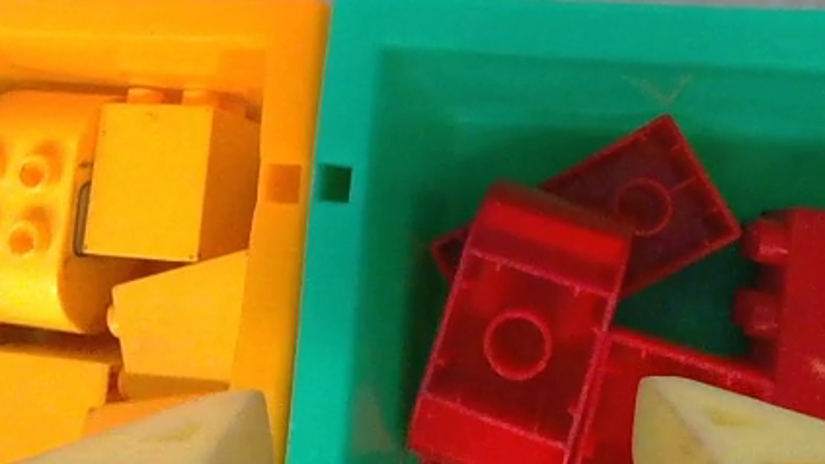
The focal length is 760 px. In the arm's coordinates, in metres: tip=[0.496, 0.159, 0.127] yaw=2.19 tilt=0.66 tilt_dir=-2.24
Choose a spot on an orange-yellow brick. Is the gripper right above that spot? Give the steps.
Orange-yellow brick: at (172, 193)
Spot straight below the gripper: (514, 362)
Offset right in the picture ≈ -0.085 m
Offset up in the picture ≈ 0.040 m
Picture right, in the arm's axes = (cos(yaw), sin(yaw)) = (cos(2.19), sin(2.19)) = (-0.580, 0.814)
Picture up, in the arm's axes = (-sin(yaw), cos(yaw)) = (-0.814, -0.580)
Move = offset right · picture right + offset up · picture up = -0.085 · (-0.580, 0.814) + 0.040 · (-0.814, -0.580) = (0.017, -0.092) m
Target = tip + move = (0.496, 0.159) + (0.017, -0.092) = (0.513, 0.067) m
Length of the move = √(0.017² + (-0.092)²) = 0.094 m
Lined up (within 0.02 m)? 0.094 ≥ 0.02, so no
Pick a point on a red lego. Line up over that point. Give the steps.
Red lego: at (533, 297)
Spot straight below the gripper: (514, 362)
Offset right in the picture ≈ 0.004 m
Offset up in the picture ≈ 0.013 m
Picture right, in the arm's axes = (cos(yaw), sin(yaw)) = (cos(2.19), sin(2.19)) = (-0.580, 0.814)
Picture up, in the arm's axes = (-sin(yaw), cos(yaw)) = (-0.814, -0.580)
Move = offset right · picture right + offset up · picture up = 0.004 · (-0.580, 0.814) + 0.013 · (-0.814, -0.580) = (-0.013, -0.004) m
Target = tip + move = (0.496, 0.159) + (-0.013, -0.004) = (0.483, 0.155) m
Length of the move = √((-0.013)² + (-0.004)²) = 0.014 m
Already lined up (within 0.02 m)? 0.014 < 0.02, so yes
